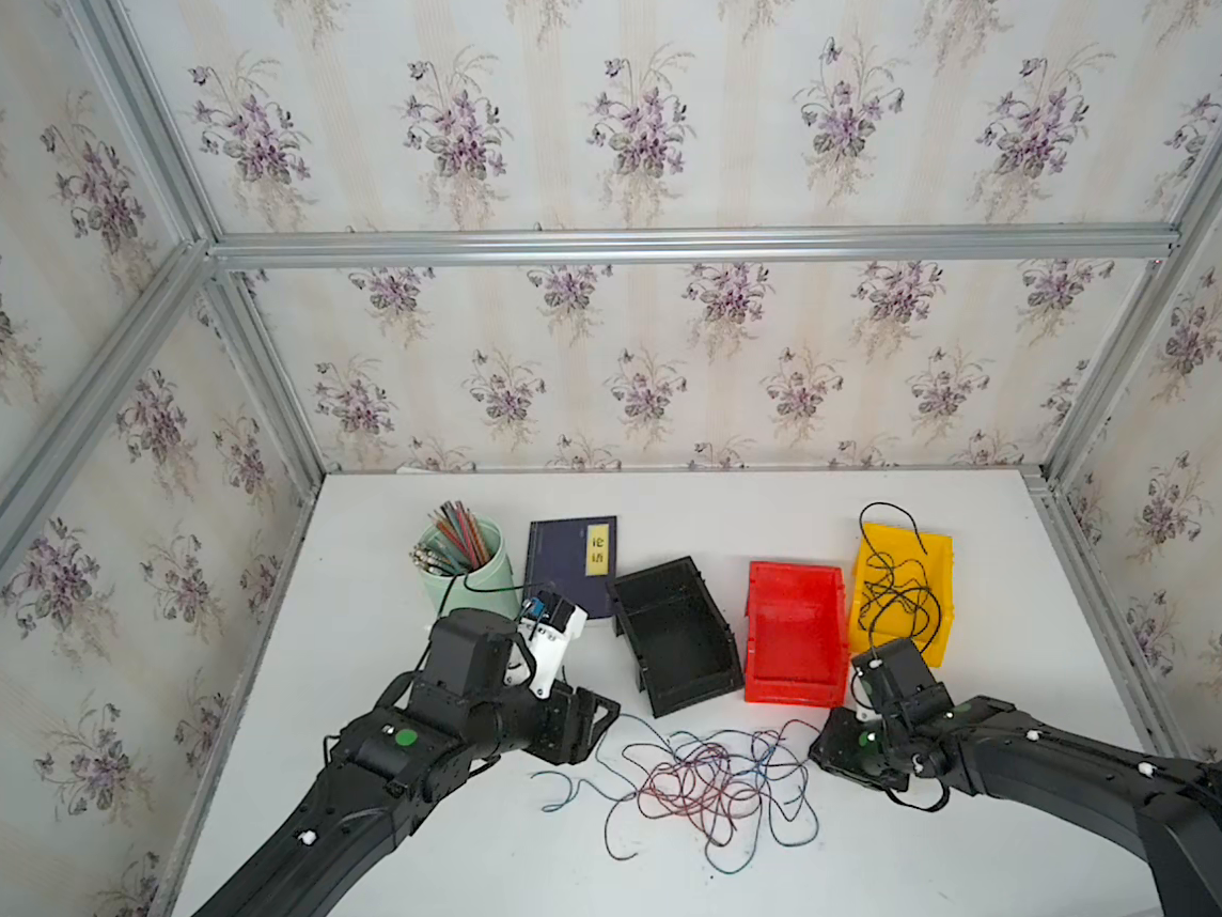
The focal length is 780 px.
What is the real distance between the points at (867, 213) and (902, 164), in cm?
6.5
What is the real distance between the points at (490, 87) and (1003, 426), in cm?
87.5
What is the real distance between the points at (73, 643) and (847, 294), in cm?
98.5
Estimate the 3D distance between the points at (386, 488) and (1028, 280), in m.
0.982
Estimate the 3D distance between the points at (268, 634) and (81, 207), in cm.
53.9
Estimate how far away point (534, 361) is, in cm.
113.2
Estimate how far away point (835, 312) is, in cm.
107.9
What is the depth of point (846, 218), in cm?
97.8
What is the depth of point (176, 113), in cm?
86.1
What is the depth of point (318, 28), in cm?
80.8
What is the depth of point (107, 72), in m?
0.791
